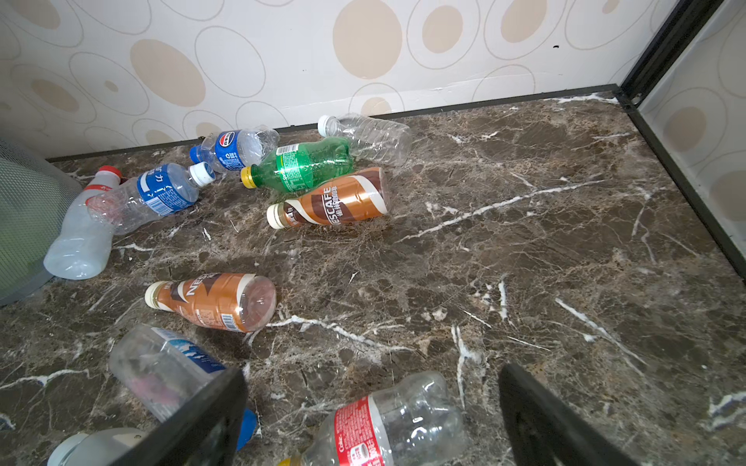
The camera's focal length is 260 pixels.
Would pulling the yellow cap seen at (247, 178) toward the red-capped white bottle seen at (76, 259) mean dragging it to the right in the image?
no
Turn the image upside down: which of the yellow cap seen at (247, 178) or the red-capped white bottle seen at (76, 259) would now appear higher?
the red-capped white bottle
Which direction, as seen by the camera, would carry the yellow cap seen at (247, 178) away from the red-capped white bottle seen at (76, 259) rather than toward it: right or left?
right
